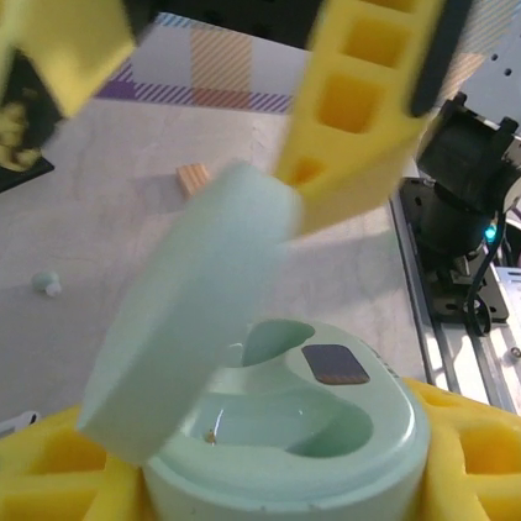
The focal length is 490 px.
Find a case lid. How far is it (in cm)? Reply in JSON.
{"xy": [194, 301], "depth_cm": 5.3}
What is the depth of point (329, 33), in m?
0.086
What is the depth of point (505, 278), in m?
0.471
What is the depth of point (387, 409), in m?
0.066
